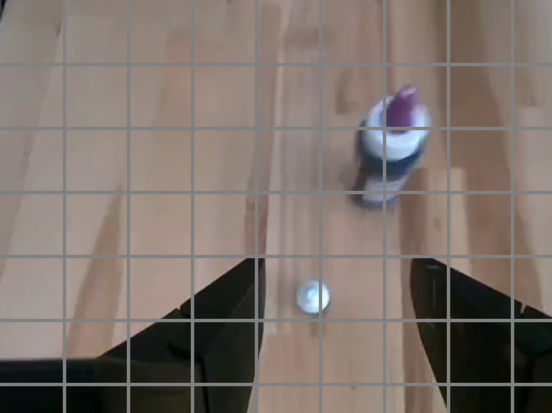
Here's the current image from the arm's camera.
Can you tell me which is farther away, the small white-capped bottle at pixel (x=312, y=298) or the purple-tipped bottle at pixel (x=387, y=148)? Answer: Farther: the small white-capped bottle
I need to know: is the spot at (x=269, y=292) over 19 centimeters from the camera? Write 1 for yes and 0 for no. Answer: 1
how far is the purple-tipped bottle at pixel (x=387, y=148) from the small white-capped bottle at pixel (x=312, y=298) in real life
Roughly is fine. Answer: Estimated: 9 centimeters.
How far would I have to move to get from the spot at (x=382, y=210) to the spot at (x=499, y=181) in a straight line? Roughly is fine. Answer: That's roughly 8 centimeters.
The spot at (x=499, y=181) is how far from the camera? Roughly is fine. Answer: Maybe 27 centimeters.
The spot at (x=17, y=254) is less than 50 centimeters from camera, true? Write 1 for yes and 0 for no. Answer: 1
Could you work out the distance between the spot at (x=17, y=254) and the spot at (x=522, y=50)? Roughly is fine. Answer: roughly 38 centimeters
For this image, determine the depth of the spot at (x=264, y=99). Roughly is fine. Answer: Somewhere near 30 centimeters.
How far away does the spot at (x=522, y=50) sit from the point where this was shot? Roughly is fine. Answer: Approximately 29 centimeters.
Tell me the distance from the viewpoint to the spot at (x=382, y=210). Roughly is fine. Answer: Estimated at 27 centimeters.
